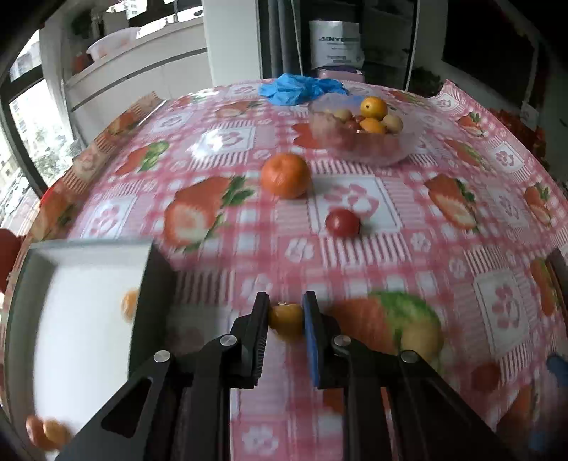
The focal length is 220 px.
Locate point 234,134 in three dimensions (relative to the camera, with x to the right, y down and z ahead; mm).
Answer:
(-69, -143, 261)

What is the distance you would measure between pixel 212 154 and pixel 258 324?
212mm

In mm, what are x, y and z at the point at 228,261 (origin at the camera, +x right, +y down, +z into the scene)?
(-41, 14, 150)

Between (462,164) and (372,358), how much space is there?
32.4 centimetres

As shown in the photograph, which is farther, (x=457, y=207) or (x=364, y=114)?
(x=364, y=114)

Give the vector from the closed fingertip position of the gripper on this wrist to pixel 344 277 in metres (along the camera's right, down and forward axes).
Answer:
(0.039, -0.011, 0.010)

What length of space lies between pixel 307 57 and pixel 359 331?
4.296 feet

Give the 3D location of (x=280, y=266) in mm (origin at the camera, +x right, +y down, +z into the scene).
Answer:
(-4, 16, 147)

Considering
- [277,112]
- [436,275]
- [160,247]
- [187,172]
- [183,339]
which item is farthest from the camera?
[277,112]

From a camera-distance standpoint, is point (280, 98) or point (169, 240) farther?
point (280, 98)

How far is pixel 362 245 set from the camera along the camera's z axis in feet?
0.51

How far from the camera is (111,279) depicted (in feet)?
0.45

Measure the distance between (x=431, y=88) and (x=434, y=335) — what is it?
2211 millimetres

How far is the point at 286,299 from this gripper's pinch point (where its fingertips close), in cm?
0.3

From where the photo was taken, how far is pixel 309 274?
0.14 metres

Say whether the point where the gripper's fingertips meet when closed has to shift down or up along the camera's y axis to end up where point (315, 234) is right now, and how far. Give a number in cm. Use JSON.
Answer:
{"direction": "up", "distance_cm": 4.1}

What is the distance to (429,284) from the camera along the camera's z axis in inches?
5.27

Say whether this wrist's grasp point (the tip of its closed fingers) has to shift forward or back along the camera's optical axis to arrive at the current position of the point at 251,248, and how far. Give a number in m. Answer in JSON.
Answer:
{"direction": "forward", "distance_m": 0.026}

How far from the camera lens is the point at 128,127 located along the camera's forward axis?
12.33 inches

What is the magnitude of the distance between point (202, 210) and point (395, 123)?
0.23 meters

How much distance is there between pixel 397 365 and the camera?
2.55 inches

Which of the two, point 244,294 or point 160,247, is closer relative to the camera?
point 244,294

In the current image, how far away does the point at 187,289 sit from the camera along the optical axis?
138 millimetres

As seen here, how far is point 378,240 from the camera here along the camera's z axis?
157 mm

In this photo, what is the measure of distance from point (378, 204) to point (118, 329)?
0.23 m

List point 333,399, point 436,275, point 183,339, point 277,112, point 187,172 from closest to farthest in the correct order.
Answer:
1. point 333,399
2. point 183,339
3. point 436,275
4. point 187,172
5. point 277,112

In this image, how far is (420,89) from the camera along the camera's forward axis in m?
1.30
